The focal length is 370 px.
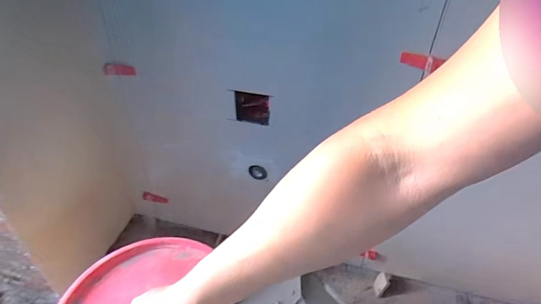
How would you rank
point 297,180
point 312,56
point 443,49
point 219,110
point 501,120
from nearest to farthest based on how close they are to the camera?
1. point 501,120
2. point 297,180
3. point 443,49
4. point 312,56
5. point 219,110

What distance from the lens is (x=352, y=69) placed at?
0.666 meters

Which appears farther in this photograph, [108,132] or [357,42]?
[108,132]

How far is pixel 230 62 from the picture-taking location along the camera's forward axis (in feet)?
2.232

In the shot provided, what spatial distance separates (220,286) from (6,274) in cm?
84.1

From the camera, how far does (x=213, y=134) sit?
2.645 feet

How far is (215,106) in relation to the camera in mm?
761

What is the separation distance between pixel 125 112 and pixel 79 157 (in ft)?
0.439

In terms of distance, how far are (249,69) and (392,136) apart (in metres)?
0.472

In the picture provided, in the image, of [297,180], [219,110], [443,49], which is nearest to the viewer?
[297,180]

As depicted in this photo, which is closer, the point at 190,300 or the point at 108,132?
the point at 190,300

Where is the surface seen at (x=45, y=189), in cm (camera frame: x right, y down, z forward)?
(-45.7, 7.6, 74.9)

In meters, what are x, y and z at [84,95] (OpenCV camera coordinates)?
(-0.370, -0.112, 0.730)

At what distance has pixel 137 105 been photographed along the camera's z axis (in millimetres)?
778

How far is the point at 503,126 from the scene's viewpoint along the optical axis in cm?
20.2

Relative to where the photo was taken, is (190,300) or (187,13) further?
(187,13)

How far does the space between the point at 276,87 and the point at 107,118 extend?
0.364 m

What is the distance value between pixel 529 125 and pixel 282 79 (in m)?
0.524

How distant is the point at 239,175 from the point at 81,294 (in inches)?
15.57

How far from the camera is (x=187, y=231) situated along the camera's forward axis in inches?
44.91

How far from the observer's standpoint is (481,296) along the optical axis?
0.964 meters

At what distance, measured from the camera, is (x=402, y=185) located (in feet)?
0.871

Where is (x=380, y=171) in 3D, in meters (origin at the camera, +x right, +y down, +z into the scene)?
(0.079, 0.014, 0.265)
